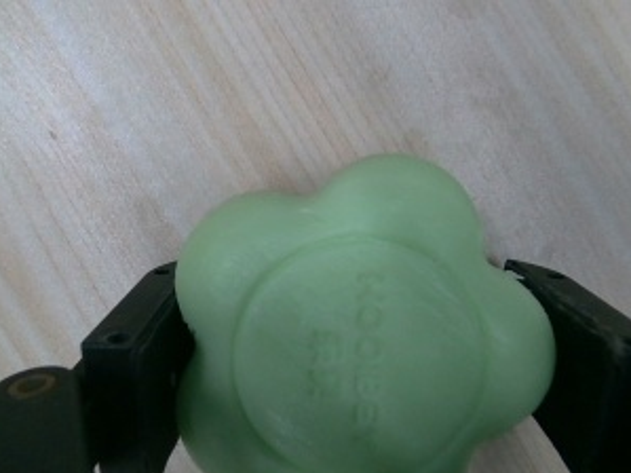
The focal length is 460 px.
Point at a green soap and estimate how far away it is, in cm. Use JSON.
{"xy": [372, 362], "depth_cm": 6.4}
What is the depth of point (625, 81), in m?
0.10
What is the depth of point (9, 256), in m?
0.10
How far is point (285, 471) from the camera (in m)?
0.07
